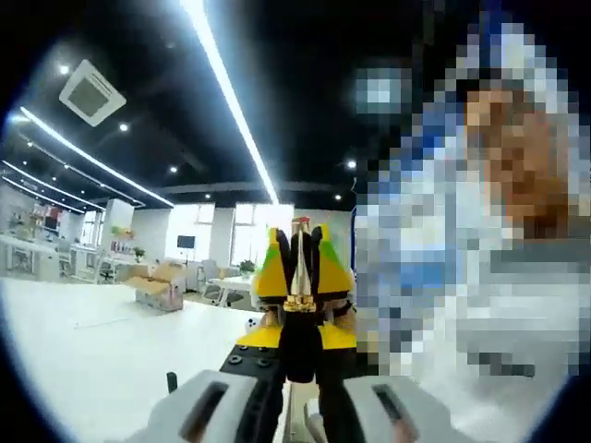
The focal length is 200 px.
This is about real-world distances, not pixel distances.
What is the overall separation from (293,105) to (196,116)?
1460 mm

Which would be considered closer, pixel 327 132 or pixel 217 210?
pixel 327 132

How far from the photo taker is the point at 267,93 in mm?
2009

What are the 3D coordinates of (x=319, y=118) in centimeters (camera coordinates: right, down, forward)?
(30.1, -167.3, 249.1)

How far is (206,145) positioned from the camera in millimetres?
2990

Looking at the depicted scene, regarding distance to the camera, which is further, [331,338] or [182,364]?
[182,364]

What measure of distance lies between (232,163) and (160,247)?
368.4cm

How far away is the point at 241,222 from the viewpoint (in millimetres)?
5214

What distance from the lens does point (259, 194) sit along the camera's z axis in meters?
5.02

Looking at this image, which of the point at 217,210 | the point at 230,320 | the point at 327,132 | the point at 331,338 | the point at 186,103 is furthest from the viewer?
the point at 217,210

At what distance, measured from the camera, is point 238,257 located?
4.93 meters

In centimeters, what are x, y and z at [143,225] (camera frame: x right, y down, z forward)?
(-528.6, -24.0, 503.7)

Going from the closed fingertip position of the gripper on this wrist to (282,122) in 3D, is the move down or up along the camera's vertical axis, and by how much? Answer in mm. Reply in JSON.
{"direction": "up", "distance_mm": 1700}

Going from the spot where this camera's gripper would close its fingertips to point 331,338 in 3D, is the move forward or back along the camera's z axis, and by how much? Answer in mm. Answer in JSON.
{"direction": "back", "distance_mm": 35}

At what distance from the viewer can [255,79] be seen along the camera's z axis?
1.75m

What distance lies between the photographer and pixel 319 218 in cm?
517.8

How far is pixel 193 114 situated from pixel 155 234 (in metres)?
4.52

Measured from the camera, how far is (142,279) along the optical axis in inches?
26.07

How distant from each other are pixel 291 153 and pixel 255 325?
3266 millimetres

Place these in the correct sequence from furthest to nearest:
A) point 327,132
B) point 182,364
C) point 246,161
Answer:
point 246,161 > point 327,132 > point 182,364

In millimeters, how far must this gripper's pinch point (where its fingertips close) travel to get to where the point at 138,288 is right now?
814

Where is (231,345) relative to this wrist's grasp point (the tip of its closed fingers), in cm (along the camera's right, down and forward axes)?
(-19.5, 27.8, 34.8)

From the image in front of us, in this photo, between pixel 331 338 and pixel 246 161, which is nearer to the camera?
pixel 331 338

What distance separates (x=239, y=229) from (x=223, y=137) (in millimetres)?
2783

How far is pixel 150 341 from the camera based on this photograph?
14.07 inches

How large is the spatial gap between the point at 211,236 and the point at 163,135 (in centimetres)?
321.9

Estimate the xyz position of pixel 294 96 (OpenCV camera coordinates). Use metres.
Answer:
(-0.069, -1.768, 2.074)
